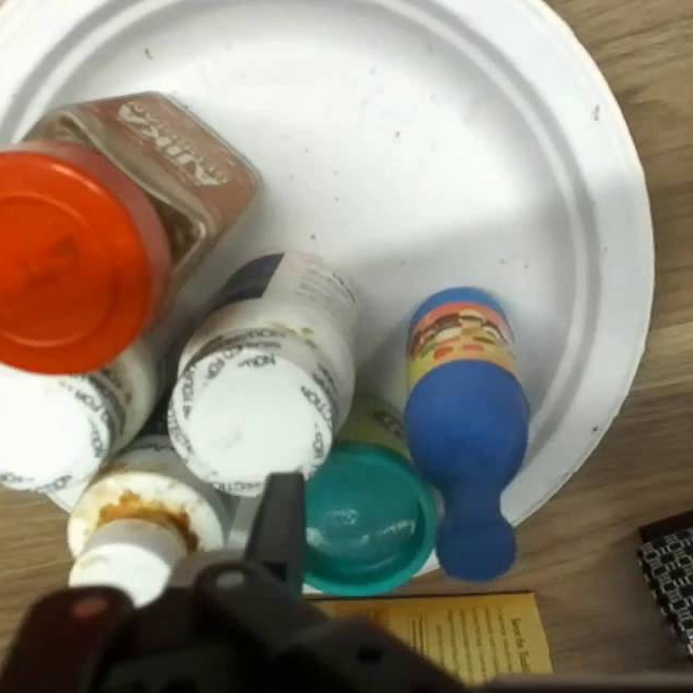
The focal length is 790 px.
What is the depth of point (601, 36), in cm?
22.7
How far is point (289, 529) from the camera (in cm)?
13.1
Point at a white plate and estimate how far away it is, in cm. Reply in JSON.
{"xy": [431, 151], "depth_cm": 23.8}
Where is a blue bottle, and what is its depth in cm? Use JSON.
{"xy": [468, 430], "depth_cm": 18.6}
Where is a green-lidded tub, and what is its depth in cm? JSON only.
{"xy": [366, 520], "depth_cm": 23.0}
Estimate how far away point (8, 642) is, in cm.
32.4
